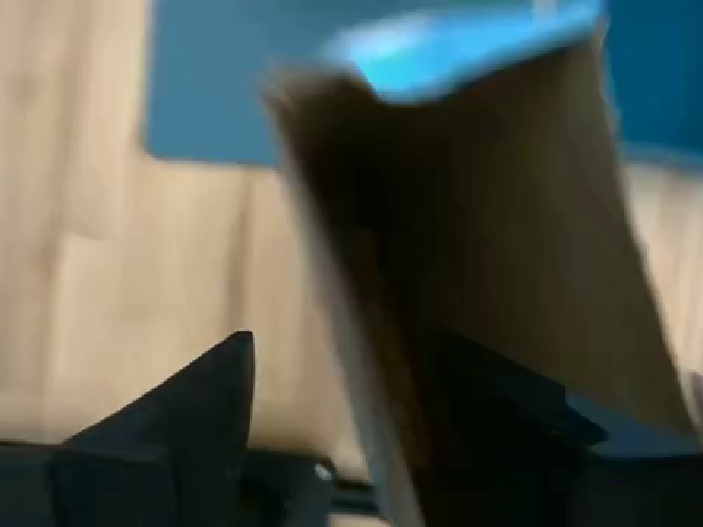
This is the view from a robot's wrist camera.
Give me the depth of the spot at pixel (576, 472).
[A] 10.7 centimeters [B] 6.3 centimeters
B
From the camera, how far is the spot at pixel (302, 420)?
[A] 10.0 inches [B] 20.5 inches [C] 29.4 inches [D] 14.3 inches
D
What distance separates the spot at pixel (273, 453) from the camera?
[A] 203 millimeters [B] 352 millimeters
B
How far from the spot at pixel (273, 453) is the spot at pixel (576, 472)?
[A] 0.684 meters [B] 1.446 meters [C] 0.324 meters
C
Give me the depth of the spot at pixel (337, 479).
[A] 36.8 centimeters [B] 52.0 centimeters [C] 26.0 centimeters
A
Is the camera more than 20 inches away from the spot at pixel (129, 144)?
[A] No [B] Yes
A
